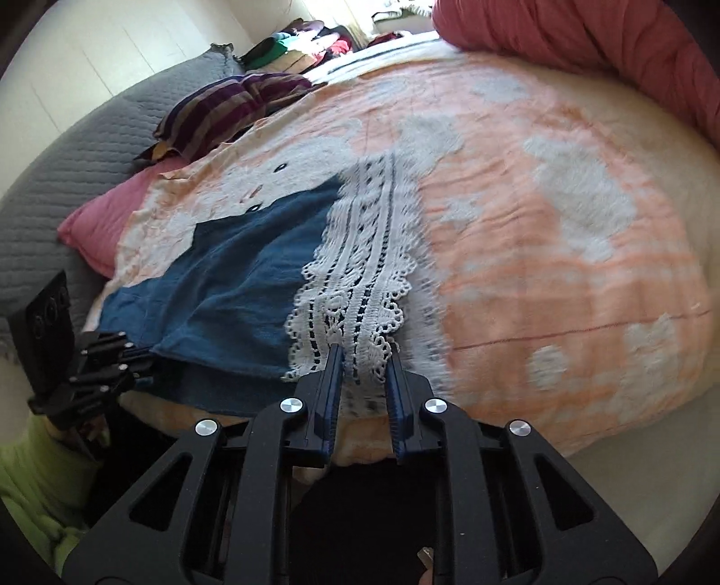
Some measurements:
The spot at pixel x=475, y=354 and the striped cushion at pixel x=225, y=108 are 0.96 m apart.
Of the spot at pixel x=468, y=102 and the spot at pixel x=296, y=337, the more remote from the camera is the spot at pixel x=468, y=102.
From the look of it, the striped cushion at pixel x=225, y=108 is 0.68 m from the camera.
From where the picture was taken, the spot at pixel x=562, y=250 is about 0.13 m away.
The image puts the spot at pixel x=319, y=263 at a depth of 0.18 m.
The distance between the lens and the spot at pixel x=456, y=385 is 0.12 m.
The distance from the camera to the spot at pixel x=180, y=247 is 0.43 m.
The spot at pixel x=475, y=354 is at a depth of 0.13 m.
